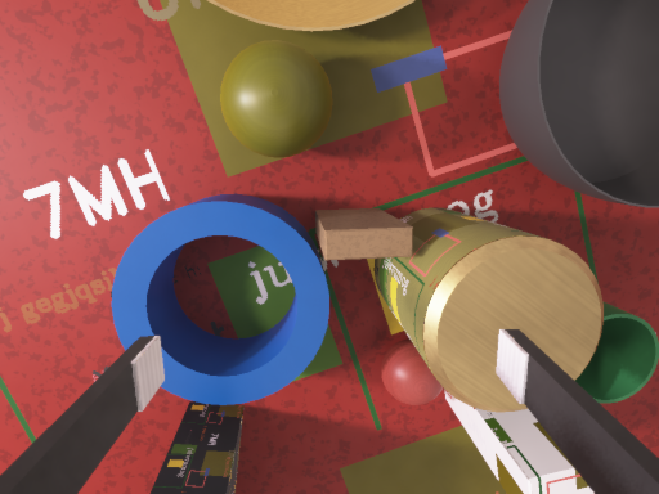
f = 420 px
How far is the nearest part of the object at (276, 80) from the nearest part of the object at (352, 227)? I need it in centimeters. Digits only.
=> 3.5
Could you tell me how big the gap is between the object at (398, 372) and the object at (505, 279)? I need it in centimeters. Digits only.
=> 0.9
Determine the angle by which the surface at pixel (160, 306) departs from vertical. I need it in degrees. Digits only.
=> 0
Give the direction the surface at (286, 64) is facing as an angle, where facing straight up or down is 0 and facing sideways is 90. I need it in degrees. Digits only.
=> 29
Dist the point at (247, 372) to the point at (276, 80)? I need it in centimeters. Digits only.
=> 14.7
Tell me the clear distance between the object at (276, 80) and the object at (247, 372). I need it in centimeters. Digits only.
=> 2.5
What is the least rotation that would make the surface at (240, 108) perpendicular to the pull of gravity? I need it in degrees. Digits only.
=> 40
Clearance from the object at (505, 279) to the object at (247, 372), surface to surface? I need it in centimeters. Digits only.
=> 3.2
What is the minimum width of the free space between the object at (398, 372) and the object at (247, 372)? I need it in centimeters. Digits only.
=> 4.8
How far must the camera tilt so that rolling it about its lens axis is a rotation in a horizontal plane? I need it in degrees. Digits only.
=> 12
